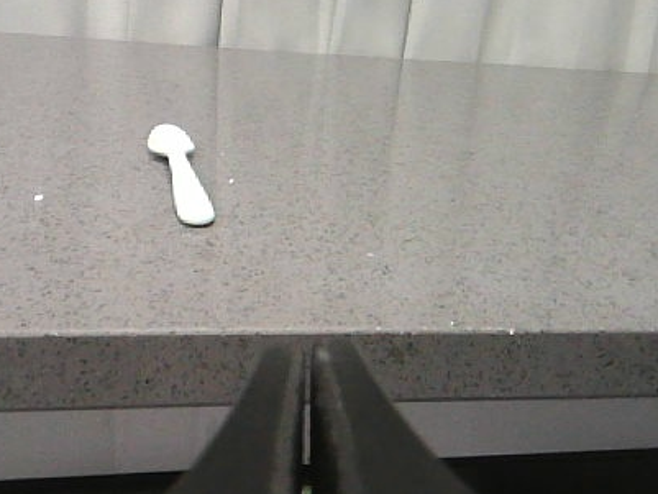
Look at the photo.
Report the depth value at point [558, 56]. approximately 103.7 centimeters
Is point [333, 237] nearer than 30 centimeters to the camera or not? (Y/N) N
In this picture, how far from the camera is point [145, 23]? approximately 91.4 centimeters
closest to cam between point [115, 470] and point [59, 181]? point [115, 470]
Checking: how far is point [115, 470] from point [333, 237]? approximately 17.3 centimeters
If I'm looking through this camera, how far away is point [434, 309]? approximately 41.1 centimeters
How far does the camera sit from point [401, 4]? approximately 96.9 centimeters
